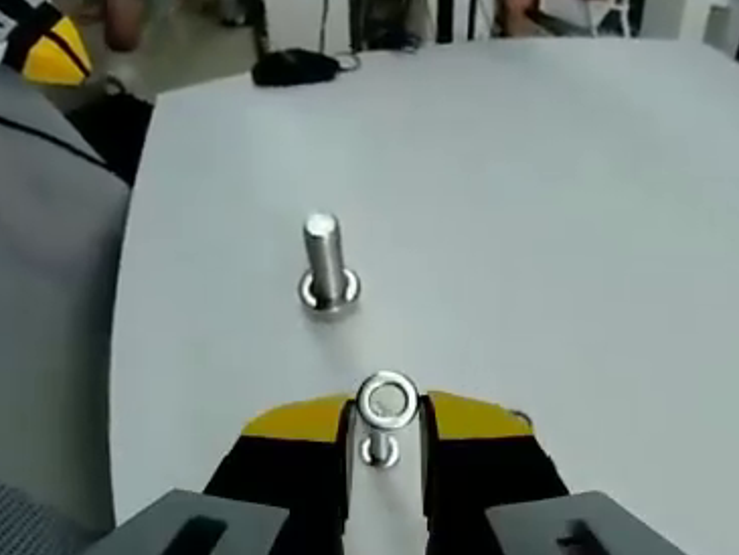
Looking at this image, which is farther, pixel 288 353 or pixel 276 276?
pixel 276 276

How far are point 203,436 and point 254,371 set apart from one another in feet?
0.161

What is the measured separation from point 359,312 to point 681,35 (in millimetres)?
3476

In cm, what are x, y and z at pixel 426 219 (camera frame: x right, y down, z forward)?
(4.3, -4.3, 32.0)

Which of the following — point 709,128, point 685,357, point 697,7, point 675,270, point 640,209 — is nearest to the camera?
point 685,357

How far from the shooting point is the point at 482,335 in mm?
252

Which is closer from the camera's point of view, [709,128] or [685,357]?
[685,357]

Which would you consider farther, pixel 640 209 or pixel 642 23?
pixel 642 23

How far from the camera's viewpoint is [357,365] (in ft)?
0.795

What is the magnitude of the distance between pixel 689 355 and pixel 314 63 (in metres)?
0.498

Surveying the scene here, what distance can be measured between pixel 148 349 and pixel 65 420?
0.269 feet

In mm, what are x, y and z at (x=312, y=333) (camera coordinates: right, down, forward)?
(-34, 34, 257)

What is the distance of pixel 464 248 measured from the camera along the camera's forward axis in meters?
0.299

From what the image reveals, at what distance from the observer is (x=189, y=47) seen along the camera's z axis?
103.75 inches

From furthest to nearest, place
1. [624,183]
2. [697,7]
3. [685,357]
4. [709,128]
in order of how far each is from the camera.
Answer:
1. [697,7]
2. [709,128]
3. [624,183]
4. [685,357]

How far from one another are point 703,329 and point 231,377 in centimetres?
31.2

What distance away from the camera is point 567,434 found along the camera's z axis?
206 mm

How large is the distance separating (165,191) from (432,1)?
207.0 cm

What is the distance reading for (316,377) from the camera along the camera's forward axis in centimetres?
23.8

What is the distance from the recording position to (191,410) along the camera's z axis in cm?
22.2

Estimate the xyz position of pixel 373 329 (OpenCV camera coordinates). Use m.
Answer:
(0.003, 0.031, 0.258)

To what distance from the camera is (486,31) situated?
80.99 inches

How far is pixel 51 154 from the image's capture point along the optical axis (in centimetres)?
27.4
